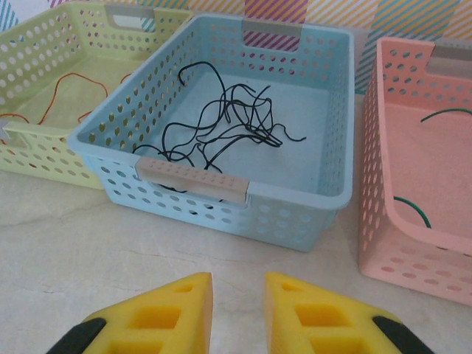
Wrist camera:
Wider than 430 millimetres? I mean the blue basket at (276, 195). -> no
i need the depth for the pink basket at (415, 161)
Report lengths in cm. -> The pink basket at (415, 161) sits about 31.6 centimetres away.
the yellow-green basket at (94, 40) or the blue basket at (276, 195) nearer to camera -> The blue basket, by the look of it.
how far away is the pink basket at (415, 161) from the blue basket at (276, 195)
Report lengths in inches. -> Around 8.7 inches, point to point.
